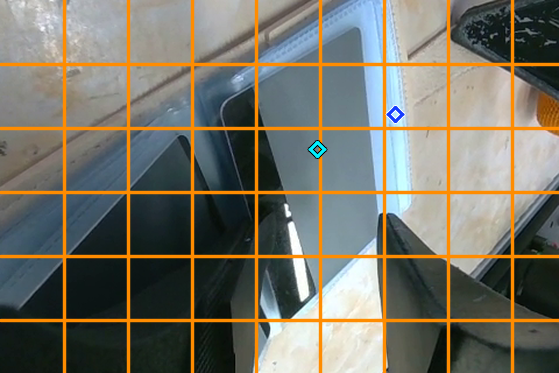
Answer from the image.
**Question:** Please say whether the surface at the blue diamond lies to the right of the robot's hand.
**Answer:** Yes

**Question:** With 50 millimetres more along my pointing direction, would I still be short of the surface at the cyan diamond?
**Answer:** No

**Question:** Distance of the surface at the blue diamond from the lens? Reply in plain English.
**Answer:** The estimated depth of the surface at the blue diamond from the camera is 198 millimetres.

